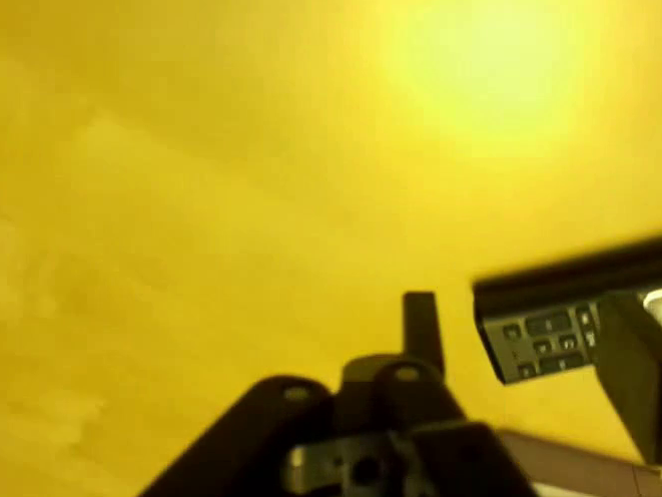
Is the spot at pixel (543, 336) at less than 0.6m from the camera? Yes or no?
Yes.
Tell me how far into the scene the spot at pixel (48, 261) sits, measured from the camera. In meters, please.
0.398m.
Tell me: the spot at pixel (409, 477) or the spot at pixel (259, 90), which is nearer the camera?
The spot at pixel (409, 477).
What's the distance from my viewpoint to the spot at pixel (557, 429), in meters?
0.411m.
